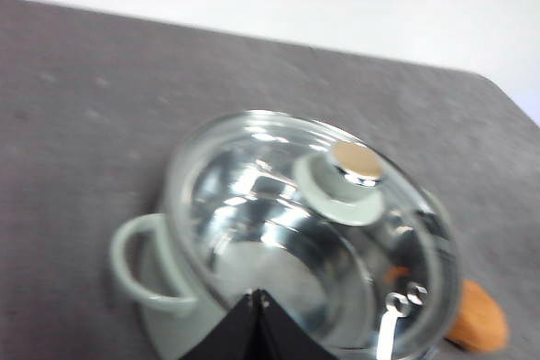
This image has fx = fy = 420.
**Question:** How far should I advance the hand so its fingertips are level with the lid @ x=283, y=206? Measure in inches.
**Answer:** 10.7 in.

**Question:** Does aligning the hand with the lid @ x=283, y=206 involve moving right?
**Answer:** yep

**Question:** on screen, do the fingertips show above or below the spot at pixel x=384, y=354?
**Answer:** Above.

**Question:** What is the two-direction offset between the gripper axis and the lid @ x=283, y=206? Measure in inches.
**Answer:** Right by 1.0 in, down by 2.3 in.

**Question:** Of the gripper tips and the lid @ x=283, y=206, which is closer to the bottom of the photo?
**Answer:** The gripper tips.

